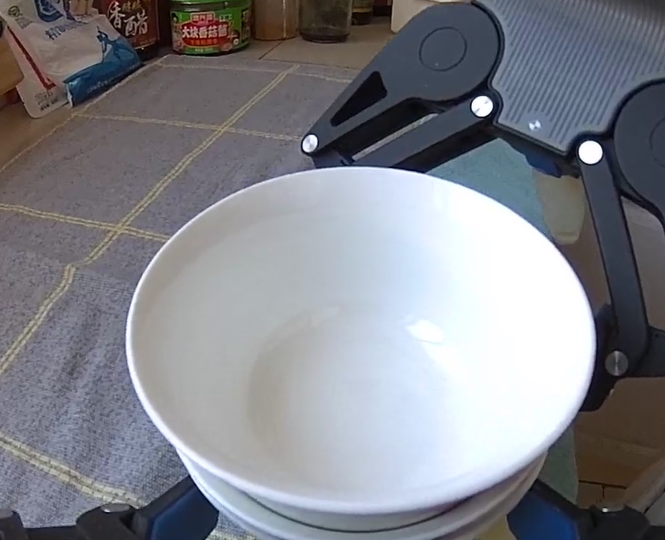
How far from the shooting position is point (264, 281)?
0.16 meters

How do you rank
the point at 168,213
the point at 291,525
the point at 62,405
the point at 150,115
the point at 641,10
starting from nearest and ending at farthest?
the point at 291,525 → the point at 641,10 → the point at 62,405 → the point at 168,213 → the point at 150,115

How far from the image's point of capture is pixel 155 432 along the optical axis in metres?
0.20

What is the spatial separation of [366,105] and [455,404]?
0.375 ft

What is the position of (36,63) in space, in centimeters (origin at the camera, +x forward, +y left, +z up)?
(45.2, 29.6, 21.7)

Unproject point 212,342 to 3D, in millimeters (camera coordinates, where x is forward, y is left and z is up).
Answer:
(141, 32, -19)

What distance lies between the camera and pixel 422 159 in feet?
0.58

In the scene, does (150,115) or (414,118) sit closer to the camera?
(414,118)

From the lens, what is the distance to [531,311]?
133 mm

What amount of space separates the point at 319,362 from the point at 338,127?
8.9 centimetres

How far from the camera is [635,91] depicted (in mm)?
136

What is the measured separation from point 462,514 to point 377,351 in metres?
0.07

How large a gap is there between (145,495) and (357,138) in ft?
0.50

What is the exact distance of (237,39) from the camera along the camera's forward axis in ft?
1.93

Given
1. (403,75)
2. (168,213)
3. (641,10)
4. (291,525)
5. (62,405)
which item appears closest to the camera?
(291,525)

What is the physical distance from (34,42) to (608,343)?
54.6 centimetres

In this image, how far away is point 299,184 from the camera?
6.06 inches

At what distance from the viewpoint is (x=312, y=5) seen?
609mm

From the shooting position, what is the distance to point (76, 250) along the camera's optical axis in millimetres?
293

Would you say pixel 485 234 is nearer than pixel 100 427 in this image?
Yes

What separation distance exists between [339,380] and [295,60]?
49.8cm

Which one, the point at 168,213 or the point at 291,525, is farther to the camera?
the point at 168,213

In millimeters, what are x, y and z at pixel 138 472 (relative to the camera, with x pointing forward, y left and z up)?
(183, 75, -74)
